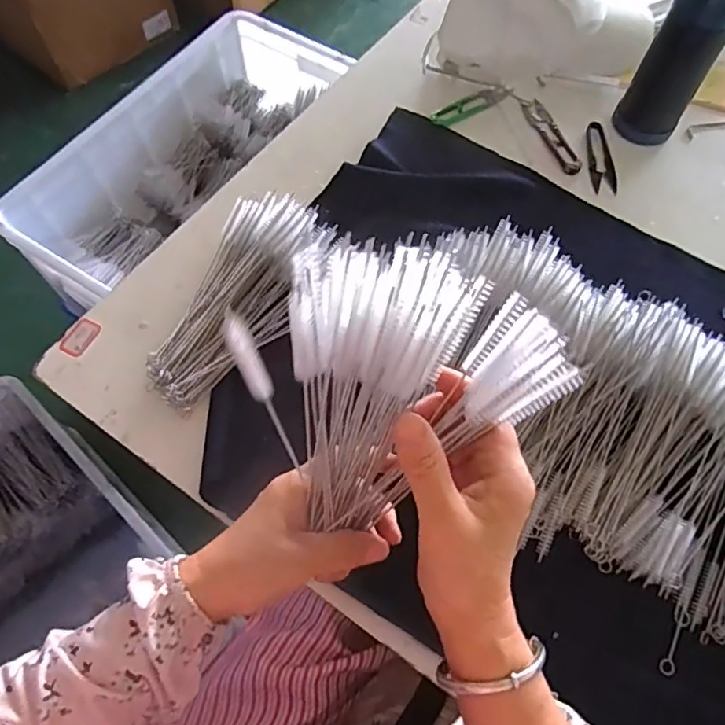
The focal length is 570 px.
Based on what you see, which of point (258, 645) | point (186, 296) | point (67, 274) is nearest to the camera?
point (258, 645)

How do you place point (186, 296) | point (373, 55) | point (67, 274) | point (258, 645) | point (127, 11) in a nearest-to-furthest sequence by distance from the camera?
point (258, 645) < point (186, 296) < point (373, 55) < point (67, 274) < point (127, 11)

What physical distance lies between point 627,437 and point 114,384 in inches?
17.36

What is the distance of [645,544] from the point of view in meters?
0.44

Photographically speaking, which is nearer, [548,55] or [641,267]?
[641,267]

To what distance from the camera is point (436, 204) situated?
1.940 feet

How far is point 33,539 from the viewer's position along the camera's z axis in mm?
918

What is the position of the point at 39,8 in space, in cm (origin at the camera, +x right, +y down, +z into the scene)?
(-74.9, -82.2, 132.2)

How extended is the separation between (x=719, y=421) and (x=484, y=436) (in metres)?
0.28

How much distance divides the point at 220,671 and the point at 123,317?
0.32 m

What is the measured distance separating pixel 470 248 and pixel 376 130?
22.5 centimetres

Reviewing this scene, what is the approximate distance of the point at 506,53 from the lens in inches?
25.31

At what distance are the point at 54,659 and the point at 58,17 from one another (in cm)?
154.6

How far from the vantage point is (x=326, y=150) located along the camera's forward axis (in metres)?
0.62

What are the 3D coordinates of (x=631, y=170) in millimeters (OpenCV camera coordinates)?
(296, -212, 627)

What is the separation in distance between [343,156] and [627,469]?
0.42 metres

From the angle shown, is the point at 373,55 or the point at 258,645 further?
the point at 373,55

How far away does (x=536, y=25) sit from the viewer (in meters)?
0.62

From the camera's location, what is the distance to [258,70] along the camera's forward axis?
1.09 meters

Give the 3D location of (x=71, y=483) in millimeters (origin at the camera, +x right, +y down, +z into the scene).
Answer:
(-474, 198, 928)

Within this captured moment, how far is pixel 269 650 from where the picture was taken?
459mm

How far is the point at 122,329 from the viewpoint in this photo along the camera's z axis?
0.53 meters

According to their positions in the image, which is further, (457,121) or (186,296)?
(457,121)
